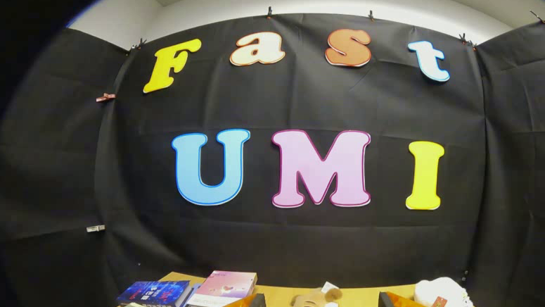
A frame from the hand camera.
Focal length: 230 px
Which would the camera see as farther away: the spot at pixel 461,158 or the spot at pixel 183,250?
spot at pixel 183,250
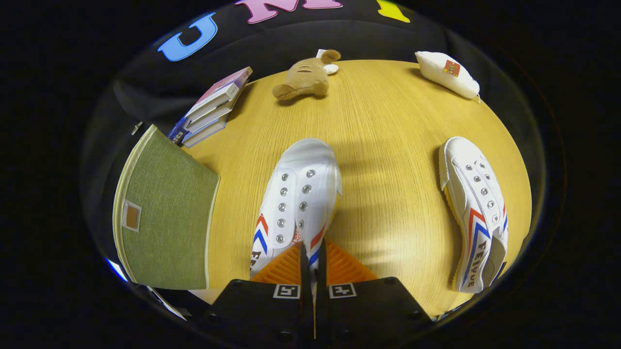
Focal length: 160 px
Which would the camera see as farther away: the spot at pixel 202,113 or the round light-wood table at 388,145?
spot at pixel 202,113
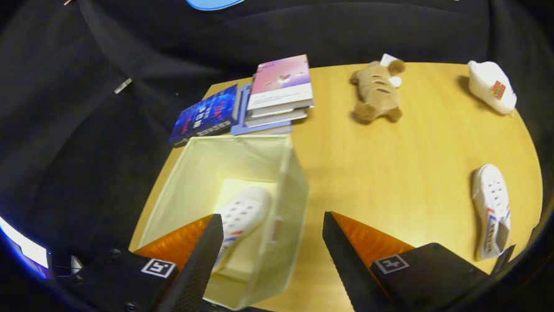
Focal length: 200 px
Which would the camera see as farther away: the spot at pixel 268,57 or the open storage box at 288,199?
spot at pixel 268,57
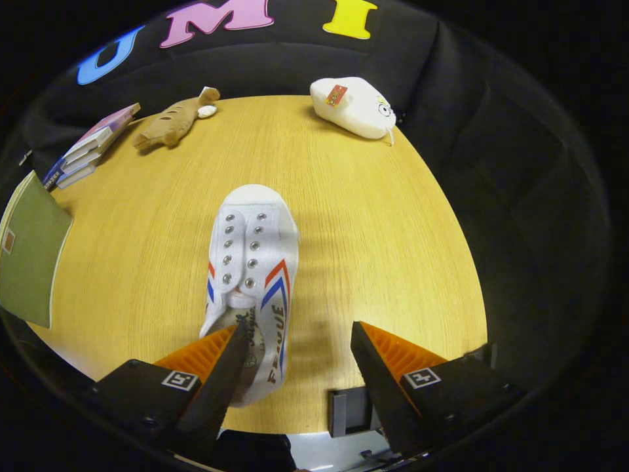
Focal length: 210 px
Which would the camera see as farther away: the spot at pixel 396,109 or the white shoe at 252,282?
spot at pixel 396,109
